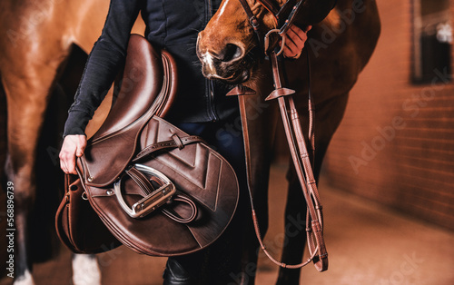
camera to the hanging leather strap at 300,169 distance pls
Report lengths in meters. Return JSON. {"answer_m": 1.03}
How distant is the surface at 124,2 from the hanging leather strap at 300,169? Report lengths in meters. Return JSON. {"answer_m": 0.56}
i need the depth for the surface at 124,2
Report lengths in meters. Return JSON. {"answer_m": 1.07}
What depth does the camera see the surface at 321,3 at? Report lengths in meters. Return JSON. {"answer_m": 1.07}
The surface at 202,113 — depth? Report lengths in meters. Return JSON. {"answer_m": 1.12}
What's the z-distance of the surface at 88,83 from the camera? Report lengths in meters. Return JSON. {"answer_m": 1.04}
